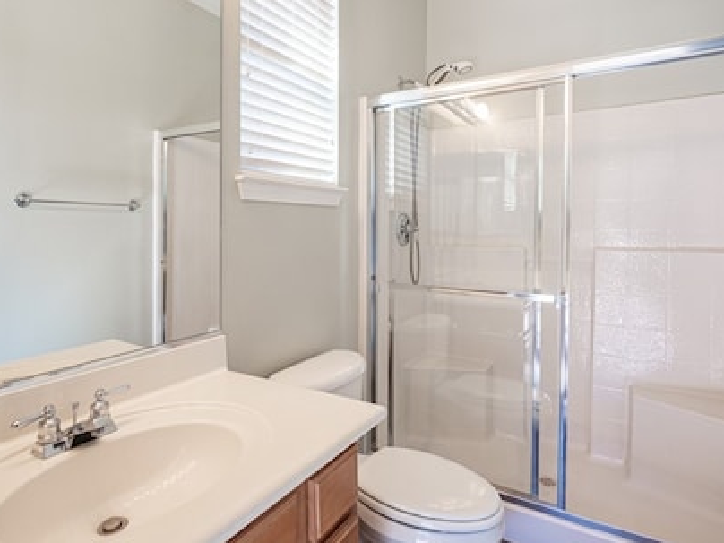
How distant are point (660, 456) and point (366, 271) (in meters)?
1.64

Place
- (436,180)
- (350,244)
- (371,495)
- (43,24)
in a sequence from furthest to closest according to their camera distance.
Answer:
(436,180), (350,244), (371,495), (43,24)

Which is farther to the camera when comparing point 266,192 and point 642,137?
point 642,137

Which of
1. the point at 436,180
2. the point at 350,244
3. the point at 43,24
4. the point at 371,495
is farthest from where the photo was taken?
the point at 436,180

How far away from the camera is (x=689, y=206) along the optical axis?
2259mm

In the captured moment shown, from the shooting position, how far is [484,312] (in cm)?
226

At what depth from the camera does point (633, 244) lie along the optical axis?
7.76ft

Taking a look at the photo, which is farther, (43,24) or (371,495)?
(371,495)

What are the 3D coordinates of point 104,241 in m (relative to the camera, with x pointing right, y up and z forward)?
(-0.64, 0.08, 1.02)

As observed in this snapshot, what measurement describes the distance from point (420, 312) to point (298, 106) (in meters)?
1.22

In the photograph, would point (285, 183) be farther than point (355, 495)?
Yes

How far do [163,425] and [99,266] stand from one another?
1.35 feet

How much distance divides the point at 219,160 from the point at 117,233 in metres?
0.40

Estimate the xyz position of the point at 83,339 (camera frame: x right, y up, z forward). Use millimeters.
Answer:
(-647, -153, 964)

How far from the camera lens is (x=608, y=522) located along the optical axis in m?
1.90

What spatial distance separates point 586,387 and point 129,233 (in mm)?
2432

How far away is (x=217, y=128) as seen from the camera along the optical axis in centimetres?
127

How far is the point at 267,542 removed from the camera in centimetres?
77

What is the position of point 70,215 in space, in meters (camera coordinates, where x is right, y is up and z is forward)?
(-0.67, 0.13, 0.93)

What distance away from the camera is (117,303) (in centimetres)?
105

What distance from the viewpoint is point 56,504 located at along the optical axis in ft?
2.53

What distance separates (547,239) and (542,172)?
318mm

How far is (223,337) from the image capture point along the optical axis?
1.32 metres
